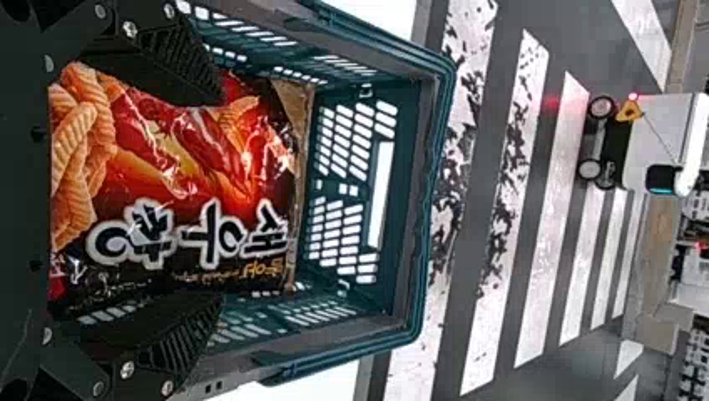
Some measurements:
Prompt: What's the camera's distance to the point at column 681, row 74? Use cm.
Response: 476.2 centimeters.

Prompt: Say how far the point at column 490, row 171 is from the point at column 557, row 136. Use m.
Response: 0.965 meters.

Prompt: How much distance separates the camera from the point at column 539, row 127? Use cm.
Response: 244.5 centimeters.

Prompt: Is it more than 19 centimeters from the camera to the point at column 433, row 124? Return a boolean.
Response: True

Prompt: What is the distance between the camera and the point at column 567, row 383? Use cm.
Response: 366.4 centimeters.

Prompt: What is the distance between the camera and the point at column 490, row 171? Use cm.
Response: 210.2 centimeters.

